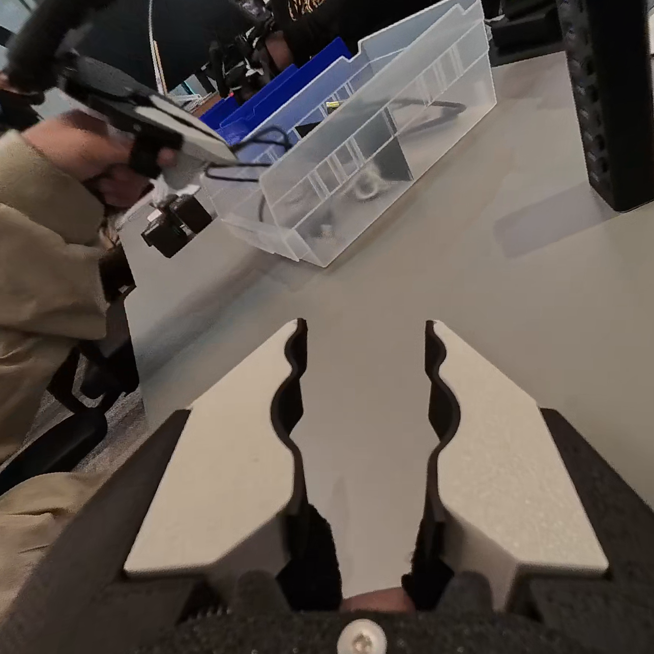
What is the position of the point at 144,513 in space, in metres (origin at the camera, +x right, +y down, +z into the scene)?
(-0.030, 0.033, 0.071)

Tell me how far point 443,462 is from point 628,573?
3.3 cm

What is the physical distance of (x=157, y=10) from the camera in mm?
3341

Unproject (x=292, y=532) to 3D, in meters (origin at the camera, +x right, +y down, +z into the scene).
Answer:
(-0.006, 0.037, 0.070)

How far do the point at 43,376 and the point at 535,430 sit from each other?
0.47 metres

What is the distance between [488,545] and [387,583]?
130 millimetres

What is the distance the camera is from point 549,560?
0.06 m

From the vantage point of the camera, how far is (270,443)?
0.274ft

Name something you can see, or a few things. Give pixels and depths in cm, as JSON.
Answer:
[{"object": "tabletop", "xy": [621, 351], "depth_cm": 17.6}]

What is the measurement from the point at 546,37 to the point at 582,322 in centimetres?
46.4

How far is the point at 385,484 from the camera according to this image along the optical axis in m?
0.20

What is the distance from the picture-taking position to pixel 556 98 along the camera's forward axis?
1.261ft

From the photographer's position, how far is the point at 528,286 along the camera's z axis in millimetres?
239

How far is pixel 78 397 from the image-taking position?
129.3 centimetres

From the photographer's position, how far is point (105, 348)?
4.049ft
